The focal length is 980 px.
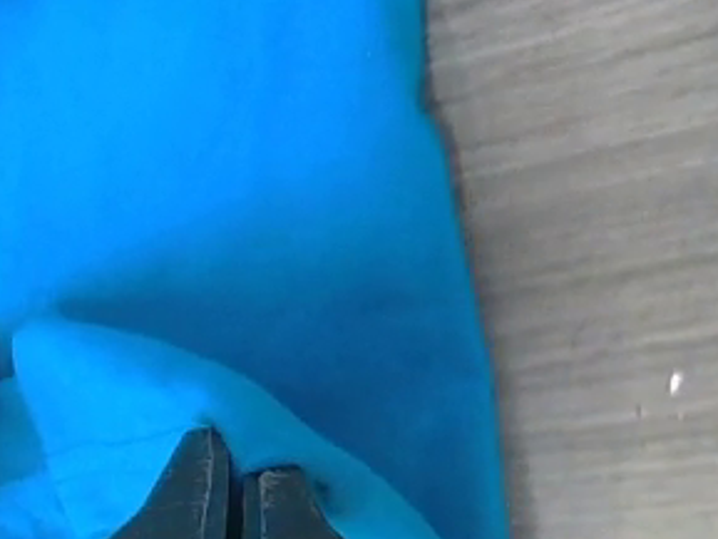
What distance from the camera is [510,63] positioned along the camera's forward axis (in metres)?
0.194

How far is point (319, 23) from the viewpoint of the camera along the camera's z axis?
0.196m

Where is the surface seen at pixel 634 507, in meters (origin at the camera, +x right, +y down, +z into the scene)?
(0.055, 0.048, 0.198)

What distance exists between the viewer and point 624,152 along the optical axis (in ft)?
0.621

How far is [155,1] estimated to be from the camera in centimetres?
20.6

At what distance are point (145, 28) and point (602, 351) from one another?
0.379ft

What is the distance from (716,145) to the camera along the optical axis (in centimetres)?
18.4

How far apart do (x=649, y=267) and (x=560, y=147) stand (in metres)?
0.028

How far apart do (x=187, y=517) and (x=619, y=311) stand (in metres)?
0.115

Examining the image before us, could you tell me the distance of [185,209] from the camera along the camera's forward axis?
21.2 centimetres

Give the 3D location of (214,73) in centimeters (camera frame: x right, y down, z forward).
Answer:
(-3.0, -4.1, 20.5)

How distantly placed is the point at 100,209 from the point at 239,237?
0.035 meters

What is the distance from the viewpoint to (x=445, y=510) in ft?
0.656

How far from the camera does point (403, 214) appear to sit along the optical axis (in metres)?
0.197

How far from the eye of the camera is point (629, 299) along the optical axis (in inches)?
7.58

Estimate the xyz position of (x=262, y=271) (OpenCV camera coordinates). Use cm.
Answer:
(-2.1, 0.1, 20.8)
